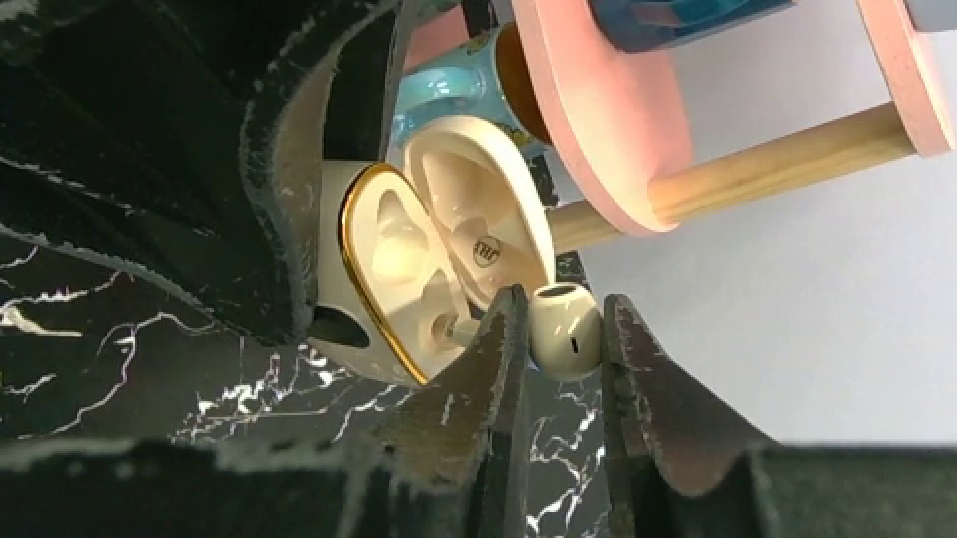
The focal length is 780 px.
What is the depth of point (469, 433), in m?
0.080
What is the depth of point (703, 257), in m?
0.714
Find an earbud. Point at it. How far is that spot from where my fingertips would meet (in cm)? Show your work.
Where the fingertips would meet: pixel (566, 304), depth ≈ 14.9 cm
Earbud: pixel (566, 324), depth ≈ 14.1 cm
Ahead = object depth − fingertip depth = 14.1 − 14.9 = -0.8 cm
Right of the fingertips ≈ 0.0 cm
Down from the fingertips ≈ 0.3 cm
Total distance = √(ahead² + right² + down²) = √((-0.8)² + 0.0² + 0.3²) = 0.9 cm
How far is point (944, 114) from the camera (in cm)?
40.6
